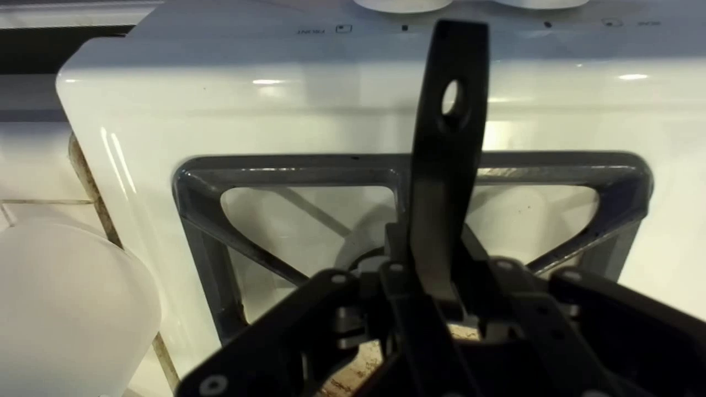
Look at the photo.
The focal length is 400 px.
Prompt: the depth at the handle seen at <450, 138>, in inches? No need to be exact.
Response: The depth is 5 in.

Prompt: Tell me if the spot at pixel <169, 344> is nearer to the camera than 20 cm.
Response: No.

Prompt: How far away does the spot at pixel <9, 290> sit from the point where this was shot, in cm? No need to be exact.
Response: The depth is 22 cm.

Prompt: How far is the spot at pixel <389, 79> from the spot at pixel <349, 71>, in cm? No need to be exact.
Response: The distance is about 2 cm.

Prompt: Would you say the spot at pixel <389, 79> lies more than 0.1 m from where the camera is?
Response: Yes.

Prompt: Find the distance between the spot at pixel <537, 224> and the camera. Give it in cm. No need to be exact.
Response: I'd say 26 cm.

